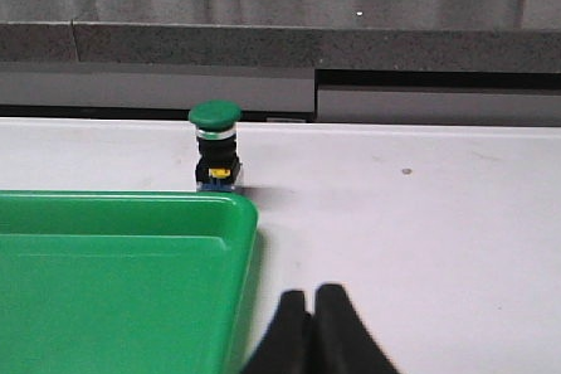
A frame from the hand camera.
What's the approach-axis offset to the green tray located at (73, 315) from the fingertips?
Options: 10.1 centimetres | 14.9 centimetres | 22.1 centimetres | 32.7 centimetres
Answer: 22.1 centimetres
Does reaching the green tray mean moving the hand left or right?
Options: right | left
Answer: left
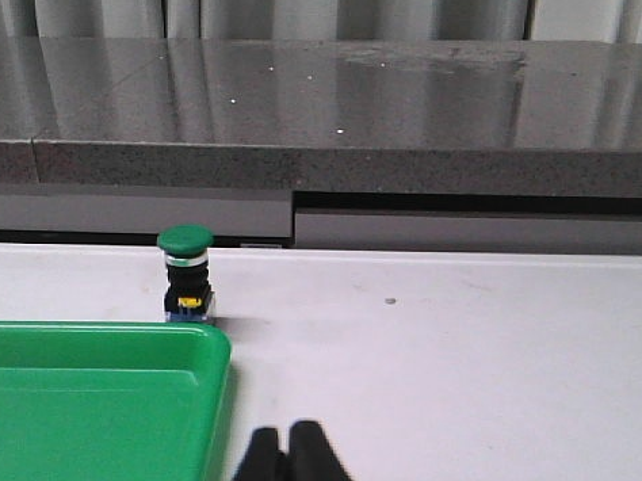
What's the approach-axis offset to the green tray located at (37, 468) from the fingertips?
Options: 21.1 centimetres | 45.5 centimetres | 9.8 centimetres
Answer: 21.1 centimetres
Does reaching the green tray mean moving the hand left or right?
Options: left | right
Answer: left
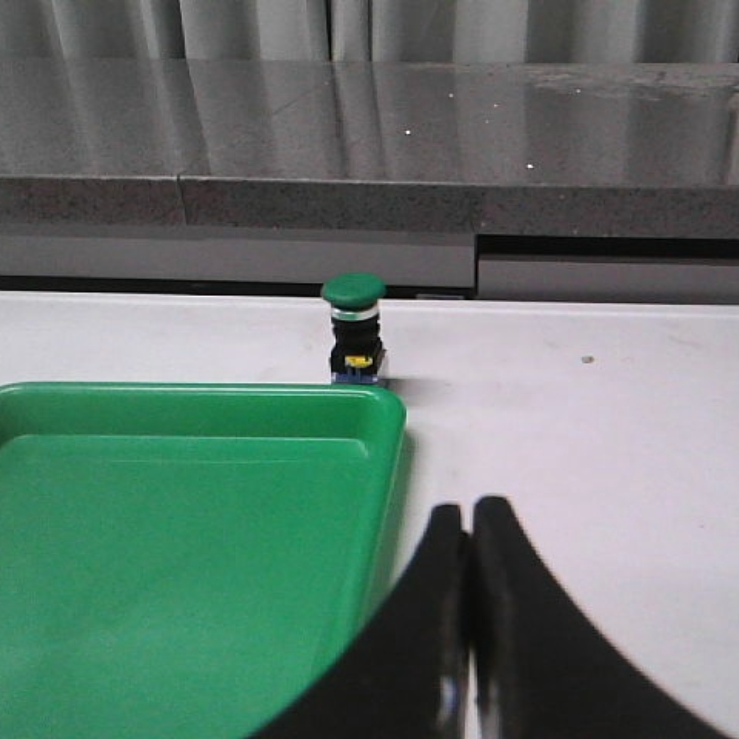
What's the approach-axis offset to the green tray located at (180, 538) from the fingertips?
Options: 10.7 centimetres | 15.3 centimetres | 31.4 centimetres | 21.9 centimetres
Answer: 21.9 centimetres
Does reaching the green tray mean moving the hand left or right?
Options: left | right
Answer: left
